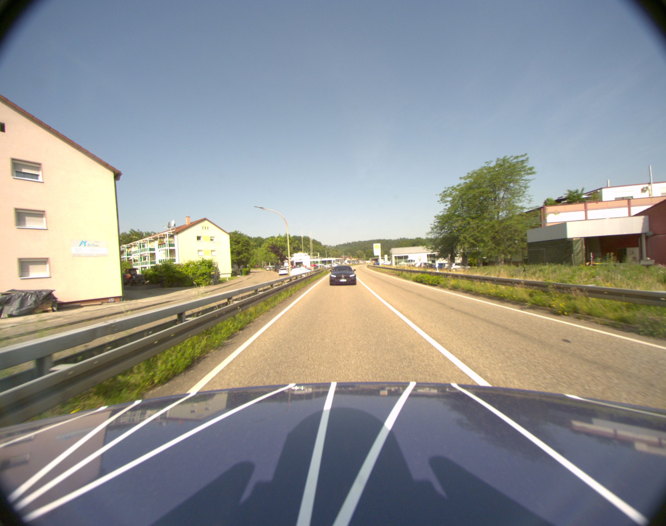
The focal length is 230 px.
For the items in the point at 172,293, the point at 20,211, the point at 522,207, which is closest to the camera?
the point at 20,211

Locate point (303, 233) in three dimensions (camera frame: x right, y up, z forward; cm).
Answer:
(-593, 612, 4426)

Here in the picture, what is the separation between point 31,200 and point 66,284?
478cm

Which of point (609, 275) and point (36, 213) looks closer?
point (36, 213)

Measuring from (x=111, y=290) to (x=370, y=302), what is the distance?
16.6 meters

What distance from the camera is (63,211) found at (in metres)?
13.5

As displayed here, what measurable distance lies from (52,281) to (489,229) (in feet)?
142

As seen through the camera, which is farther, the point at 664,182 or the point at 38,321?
the point at 664,182

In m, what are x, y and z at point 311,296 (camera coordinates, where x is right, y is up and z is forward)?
(-1.23, -1.61, 12.41)

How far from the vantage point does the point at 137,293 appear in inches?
893

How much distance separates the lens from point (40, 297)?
38.7ft

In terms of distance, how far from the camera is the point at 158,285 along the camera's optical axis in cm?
2926

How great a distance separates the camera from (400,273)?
26754mm

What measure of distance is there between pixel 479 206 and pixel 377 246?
1371 inches

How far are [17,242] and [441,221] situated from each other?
54237mm

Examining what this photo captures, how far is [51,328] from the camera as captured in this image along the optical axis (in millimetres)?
8672

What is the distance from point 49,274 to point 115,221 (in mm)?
4369

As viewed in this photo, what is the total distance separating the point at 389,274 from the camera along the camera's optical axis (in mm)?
31364

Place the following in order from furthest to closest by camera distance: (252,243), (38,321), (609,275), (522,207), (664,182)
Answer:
(252,243) → (664,182) → (522,207) → (609,275) → (38,321)

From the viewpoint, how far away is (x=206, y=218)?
43756mm

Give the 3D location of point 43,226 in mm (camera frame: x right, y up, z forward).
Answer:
(-16214, 2157, 13048)

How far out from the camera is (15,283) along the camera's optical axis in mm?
12112

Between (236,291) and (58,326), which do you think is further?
(236,291)
